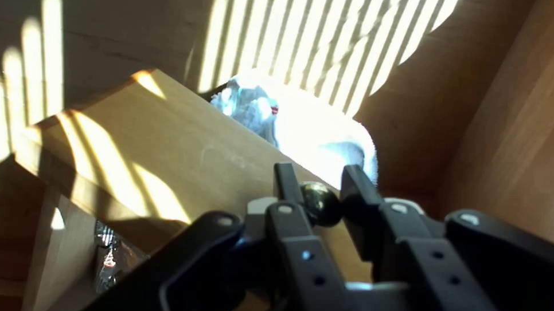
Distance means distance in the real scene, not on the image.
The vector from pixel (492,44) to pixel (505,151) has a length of 84 millimeters.
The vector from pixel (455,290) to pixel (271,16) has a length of 252 millimeters.
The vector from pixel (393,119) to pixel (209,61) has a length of 163 millimeters.
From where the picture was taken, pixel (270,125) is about 272 millimeters away.
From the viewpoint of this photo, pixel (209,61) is 315 millimeters away.
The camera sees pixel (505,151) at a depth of 334 millimeters.
